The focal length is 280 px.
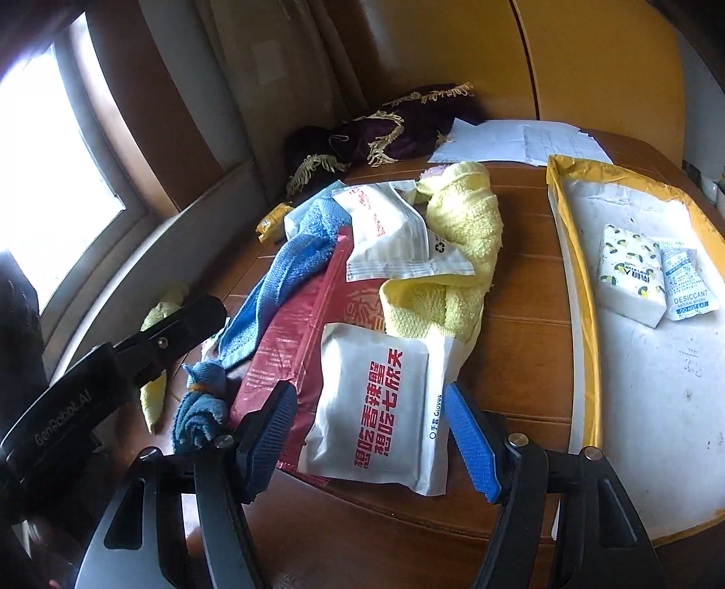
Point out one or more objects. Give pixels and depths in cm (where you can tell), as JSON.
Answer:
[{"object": "desiccant sachet", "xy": [687, 281]}, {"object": "yellow towel", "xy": [477, 215], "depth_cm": 16.8}, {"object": "patterned tissue pack", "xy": [630, 277]}, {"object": "torn white packet", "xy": [390, 236], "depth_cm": 15.1}, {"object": "tuft", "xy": [200, 408], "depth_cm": 14.7}]

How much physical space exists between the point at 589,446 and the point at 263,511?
165 millimetres

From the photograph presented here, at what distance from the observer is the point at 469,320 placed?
5.96 inches

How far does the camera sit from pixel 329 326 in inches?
5.29

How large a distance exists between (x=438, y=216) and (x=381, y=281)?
65mm

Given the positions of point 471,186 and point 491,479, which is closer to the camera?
point 491,479

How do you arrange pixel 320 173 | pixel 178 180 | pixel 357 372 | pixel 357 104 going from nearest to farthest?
1. pixel 357 372
2. pixel 178 180
3. pixel 320 173
4. pixel 357 104

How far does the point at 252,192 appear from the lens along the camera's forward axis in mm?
416

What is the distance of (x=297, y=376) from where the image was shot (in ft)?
0.47

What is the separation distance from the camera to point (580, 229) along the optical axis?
0.18 meters

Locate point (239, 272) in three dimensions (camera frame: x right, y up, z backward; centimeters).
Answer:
(-15.9, 4.7, -31.3)

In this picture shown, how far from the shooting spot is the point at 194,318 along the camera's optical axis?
0.352 feet

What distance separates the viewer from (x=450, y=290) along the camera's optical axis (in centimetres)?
16.0

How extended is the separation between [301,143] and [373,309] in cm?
37.6

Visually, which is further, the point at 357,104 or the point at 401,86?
the point at 357,104

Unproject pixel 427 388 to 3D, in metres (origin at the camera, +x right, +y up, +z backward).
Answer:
(0.027, -0.036, -0.125)

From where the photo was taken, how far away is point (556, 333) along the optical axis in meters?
0.14

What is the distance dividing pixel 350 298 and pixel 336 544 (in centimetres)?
14.2
